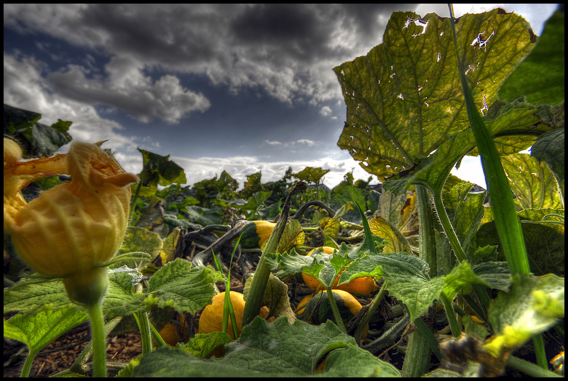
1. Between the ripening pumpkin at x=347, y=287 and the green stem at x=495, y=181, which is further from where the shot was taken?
ripening pumpkin
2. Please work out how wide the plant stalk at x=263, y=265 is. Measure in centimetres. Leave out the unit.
1.6
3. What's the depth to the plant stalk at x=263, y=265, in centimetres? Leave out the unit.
35.9
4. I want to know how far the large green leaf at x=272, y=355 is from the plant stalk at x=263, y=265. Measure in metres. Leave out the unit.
0.124
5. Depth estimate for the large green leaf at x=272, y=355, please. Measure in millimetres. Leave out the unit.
244
